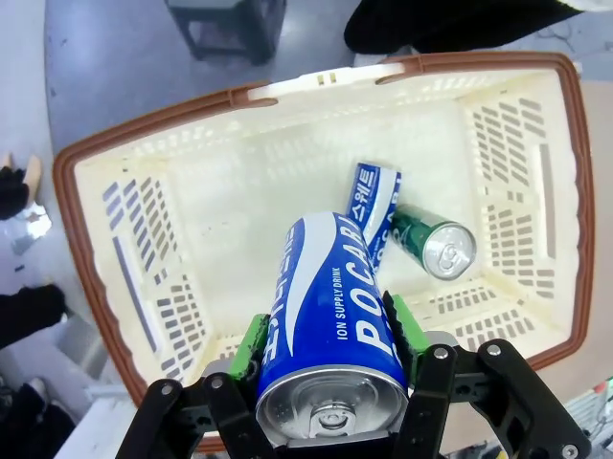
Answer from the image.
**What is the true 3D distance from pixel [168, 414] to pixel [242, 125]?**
approx 25.0 cm

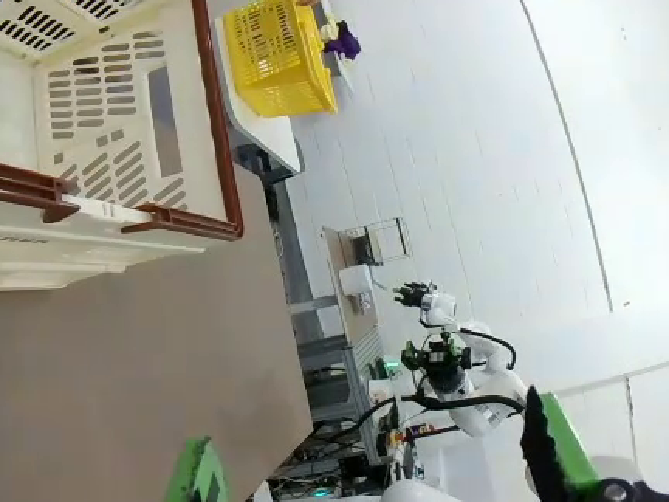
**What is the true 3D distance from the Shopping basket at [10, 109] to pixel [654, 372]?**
approx 419.5 cm

